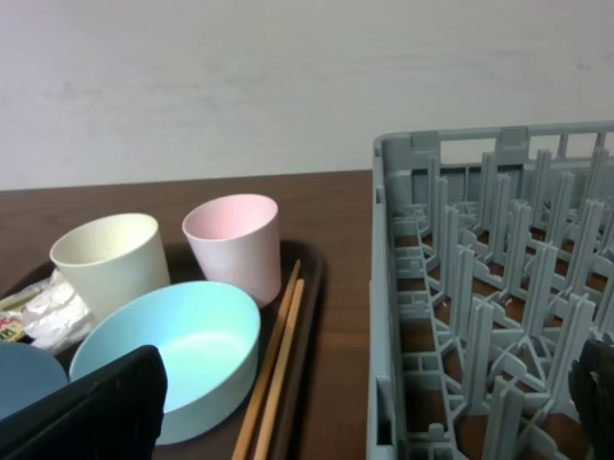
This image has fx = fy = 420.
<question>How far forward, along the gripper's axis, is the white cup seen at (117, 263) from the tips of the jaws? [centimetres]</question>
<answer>19.1 centimetres.</answer>
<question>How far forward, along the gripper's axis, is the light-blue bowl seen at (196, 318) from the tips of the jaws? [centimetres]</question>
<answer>20.2 centimetres.</answer>
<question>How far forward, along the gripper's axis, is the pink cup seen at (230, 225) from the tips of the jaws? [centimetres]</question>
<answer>27.1 centimetres.</answer>
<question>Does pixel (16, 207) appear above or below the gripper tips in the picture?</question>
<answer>Above.</answer>
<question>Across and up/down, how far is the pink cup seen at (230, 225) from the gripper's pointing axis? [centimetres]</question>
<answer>12.1 centimetres to the left and 8.3 centimetres down.</answer>
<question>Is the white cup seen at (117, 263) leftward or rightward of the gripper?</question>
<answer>Left.</answer>
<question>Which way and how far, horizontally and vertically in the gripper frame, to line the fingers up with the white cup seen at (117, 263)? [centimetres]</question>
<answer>18.0 centimetres to the left and 7.8 centimetres down.</answer>
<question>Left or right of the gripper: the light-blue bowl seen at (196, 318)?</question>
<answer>Left.</answer>
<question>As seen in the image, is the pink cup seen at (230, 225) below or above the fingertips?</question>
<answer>Above.</answer>
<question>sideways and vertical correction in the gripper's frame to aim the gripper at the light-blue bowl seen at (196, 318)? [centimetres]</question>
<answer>13.6 centimetres to the left and 13.5 centimetres down.</answer>
